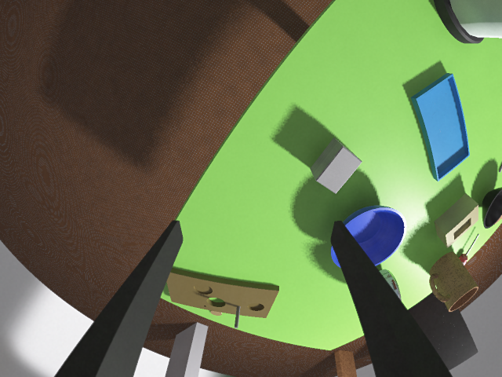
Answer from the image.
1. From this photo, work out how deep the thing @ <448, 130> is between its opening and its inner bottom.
approximately 0.8 centimetres
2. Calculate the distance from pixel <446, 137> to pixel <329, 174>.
approximately 17.5 centimetres
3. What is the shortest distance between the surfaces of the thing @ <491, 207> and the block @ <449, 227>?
approximately 2.3 centimetres
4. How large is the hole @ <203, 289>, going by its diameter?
approximately 3.2 centimetres
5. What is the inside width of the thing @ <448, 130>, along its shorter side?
approximately 6.6 centimetres
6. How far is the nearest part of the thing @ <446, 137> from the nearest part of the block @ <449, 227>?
approximately 7.5 centimetres
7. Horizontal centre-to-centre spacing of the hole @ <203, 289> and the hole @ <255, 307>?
approximately 9.9 centimetres
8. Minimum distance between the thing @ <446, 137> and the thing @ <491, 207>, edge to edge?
approximately 11.2 centimetres
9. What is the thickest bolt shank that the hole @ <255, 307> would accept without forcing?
approximately 2.9 centimetres
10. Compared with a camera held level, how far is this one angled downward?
approximately 61°
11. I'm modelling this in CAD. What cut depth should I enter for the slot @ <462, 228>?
approximately 0.6 centimetres
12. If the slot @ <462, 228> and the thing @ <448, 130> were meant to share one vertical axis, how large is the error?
approximately 16.1 centimetres
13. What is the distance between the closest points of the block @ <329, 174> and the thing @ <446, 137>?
approximately 9.2 centimetres
